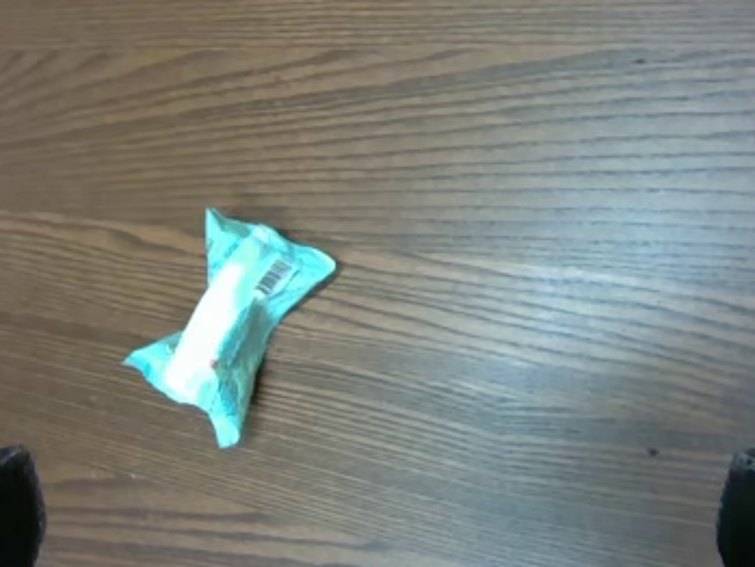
Which way should the gripper move sideways to get away from the barcode, left or right? Return JSON. -> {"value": "right"}
Is the green packet to be moved right or left in the image to line up with the gripper, which stays still? Return JSON. -> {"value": "right"}
Is a 50 centimeters forward movement of the gripper going to undershoot the barcode with the fingertips? Return JSON. -> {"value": false}
In the image, is the barcode down or up with respect to the green packet? Return JSON. -> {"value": "up"}
